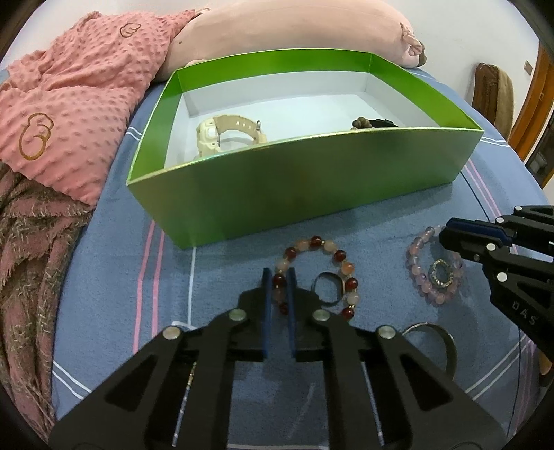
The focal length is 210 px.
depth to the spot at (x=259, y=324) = 8 centimeters
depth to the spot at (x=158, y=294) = 12 centimeters
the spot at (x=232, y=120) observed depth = 19 centimeters
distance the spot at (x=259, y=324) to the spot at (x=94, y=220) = 19 centimeters
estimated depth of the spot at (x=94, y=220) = 15 centimeters
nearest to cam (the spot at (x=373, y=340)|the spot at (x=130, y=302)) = the spot at (x=373, y=340)
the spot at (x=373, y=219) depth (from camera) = 15 centimeters
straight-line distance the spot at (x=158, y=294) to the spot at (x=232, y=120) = 17 centimeters
